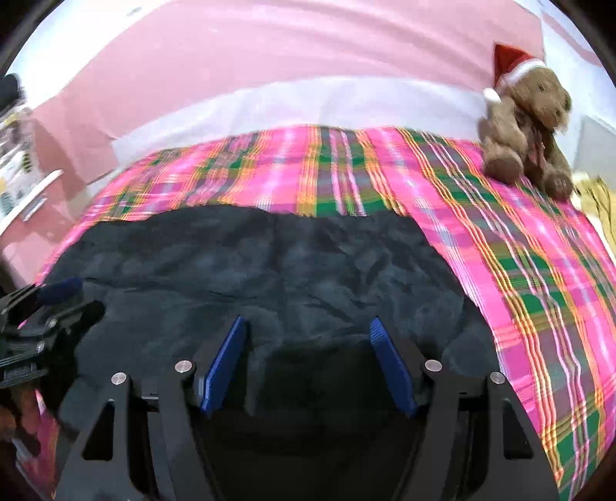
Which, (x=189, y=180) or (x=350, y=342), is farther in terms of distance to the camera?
(x=189, y=180)

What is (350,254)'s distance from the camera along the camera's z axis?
169mm

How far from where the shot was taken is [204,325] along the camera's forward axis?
0.13m

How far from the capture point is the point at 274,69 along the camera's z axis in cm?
51.0

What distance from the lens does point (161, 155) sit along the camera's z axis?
2.120ft

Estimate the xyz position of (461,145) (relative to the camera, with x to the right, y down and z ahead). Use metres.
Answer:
(0.443, -0.325, 0.517)

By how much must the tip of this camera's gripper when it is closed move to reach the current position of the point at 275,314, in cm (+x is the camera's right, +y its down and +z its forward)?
(-1.9, -0.5, 0.3)

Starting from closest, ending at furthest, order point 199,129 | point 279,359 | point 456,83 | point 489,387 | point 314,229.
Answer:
point 489,387 < point 279,359 < point 314,229 < point 456,83 < point 199,129

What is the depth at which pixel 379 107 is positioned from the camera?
0.56 m

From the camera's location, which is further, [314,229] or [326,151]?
[326,151]

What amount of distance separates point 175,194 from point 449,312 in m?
0.52

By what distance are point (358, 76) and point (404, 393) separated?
71.3cm

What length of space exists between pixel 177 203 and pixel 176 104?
463 mm

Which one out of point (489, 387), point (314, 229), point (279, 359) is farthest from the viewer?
point (314, 229)

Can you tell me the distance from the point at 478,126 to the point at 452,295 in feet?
2.44

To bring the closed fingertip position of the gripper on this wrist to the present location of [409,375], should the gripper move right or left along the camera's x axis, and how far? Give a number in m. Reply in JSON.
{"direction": "right", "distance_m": 0.033}

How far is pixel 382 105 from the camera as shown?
555 mm

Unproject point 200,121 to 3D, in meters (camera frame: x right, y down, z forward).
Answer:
(-0.348, -0.449, 0.626)

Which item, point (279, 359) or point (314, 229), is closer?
point (279, 359)

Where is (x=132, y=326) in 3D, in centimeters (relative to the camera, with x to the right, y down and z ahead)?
(-11.8, 4.6, 12.5)

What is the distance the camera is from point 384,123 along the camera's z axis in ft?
1.95

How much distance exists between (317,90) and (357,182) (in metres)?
0.37

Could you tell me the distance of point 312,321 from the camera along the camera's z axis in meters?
0.13

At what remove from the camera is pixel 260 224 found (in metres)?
0.19

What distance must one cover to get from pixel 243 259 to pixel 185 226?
0.07 m

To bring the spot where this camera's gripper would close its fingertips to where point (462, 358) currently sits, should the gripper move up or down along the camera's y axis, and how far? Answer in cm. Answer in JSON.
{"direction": "down", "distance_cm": 2.3}

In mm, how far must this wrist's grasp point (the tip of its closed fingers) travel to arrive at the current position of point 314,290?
24
